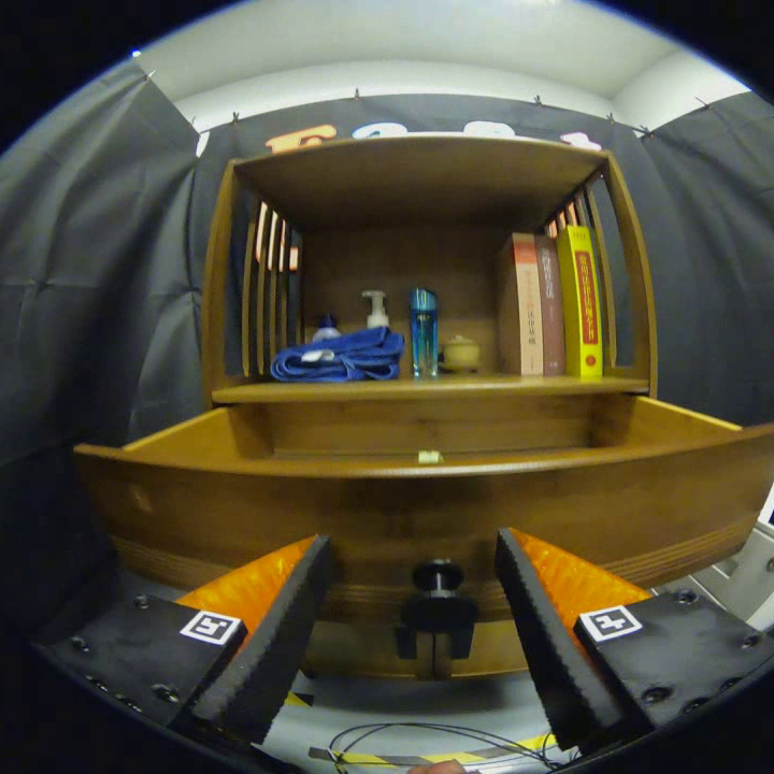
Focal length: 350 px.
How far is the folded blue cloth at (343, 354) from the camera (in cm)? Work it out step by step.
Real size ≈ 18.9 cm
Edge pixels: (274, 358), (401, 352)
Size in the image = √((401 - 274)² + (358 - 352)²) = 127 px
Depth = focal length × real size / size in the image = 350 × 18.9 / 127 = 52.1 cm
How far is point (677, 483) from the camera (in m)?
0.152
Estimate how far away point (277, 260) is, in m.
0.567
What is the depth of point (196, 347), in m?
0.986
